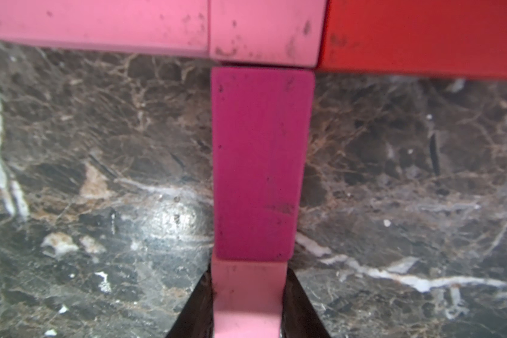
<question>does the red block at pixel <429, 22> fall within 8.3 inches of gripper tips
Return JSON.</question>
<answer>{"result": true}</answer>
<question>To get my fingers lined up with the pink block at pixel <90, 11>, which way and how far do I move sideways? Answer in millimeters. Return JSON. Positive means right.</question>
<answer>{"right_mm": -40}</answer>
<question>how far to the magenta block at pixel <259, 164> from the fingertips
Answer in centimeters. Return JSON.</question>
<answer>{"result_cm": 6.0}</answer>
